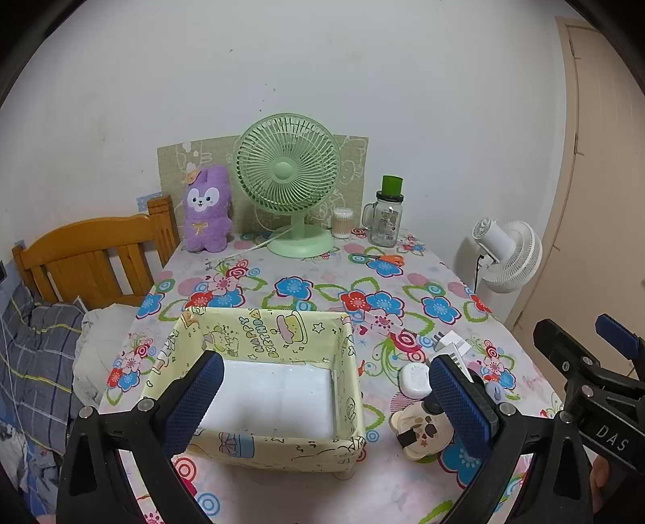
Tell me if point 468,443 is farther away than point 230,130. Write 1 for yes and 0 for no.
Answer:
0
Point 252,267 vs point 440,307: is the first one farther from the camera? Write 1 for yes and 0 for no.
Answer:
1
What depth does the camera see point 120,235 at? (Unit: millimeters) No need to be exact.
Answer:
The z-distance from the camera to point 120,235 is 553 mm.
